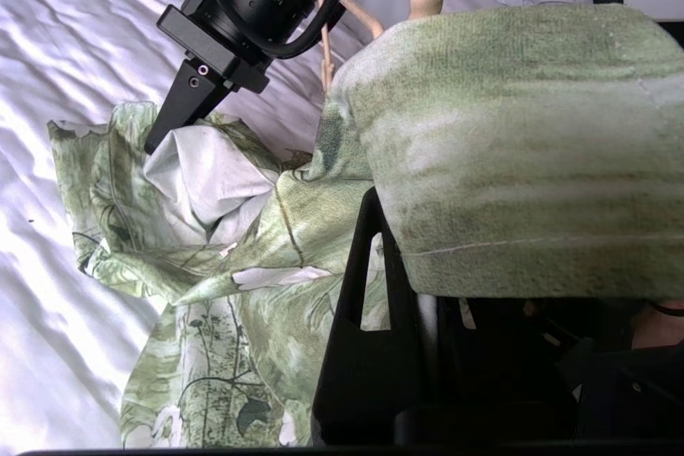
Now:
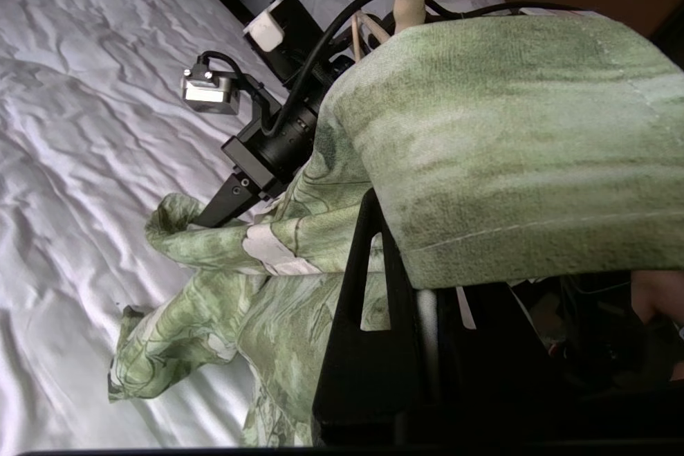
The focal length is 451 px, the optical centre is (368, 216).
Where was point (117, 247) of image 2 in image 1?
[28, 148]
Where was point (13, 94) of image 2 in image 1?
out of view
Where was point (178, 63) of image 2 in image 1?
out of view
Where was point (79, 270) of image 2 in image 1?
out of view
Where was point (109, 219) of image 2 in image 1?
[15, 111]
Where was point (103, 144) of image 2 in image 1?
[3, 15]
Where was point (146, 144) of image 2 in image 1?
[67, 18]
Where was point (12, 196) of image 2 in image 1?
out of view
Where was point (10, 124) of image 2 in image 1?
out of view
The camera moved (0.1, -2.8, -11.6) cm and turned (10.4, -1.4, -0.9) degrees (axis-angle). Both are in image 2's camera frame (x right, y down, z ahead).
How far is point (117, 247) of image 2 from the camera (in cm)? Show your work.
Same point in image 1: (28, 148)
Lens distortion: small
Without the rotation = (28, 148) rotated by (-10.4, 1.4, 0.9) degrees = (49, 226)
Parallax in x = 49 − 117 = -68 px
Pixels from centre = 49 − 368 = -319 px
Depth = (focal length × move right − pixels from centre × move ahead) ÷ parallax = (451 × 0.1 − (-319) × (-11.6)) ÷ (-68) = (45.1 − 3700.4) ÷ (-68) = -3655.3 ÷ (-68) = 53.8 cm
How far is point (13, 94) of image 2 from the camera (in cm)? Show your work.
Same point in image 1: out of view, so can't triangulate
Depth by eye ≈ 62.5 cm
